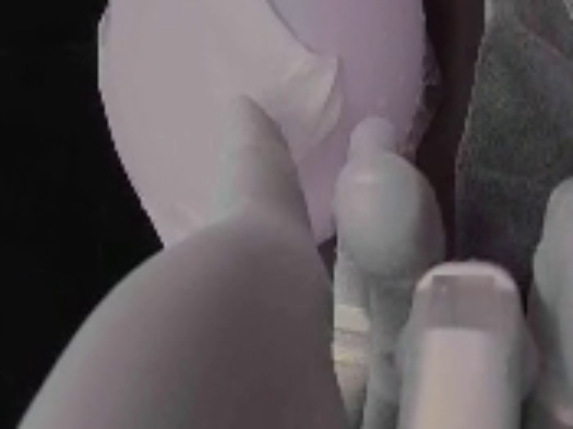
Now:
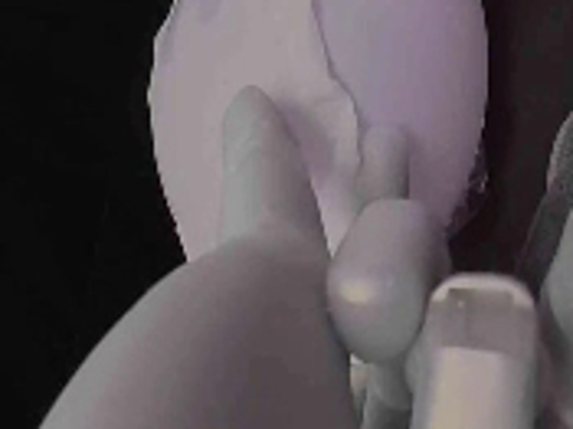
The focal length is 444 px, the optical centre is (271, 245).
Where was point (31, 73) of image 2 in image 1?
[14, 133]
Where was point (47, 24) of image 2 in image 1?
[25, 84]
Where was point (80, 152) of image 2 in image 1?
[69, 199]
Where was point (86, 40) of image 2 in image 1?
[64, 92]
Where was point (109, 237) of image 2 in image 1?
[106, 276]
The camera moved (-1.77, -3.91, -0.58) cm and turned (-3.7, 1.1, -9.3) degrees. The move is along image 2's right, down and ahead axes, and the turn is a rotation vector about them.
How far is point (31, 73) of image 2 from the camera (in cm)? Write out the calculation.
In image 1: (14, 133)
Lens distortion: too large to triangulate
Depth by eye ≈ 72.9 cm
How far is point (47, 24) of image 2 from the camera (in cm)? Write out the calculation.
In image 1: (25, 84)
Lens distortion: too large to triangulate
Depth by eye ≈ 75.8 cm
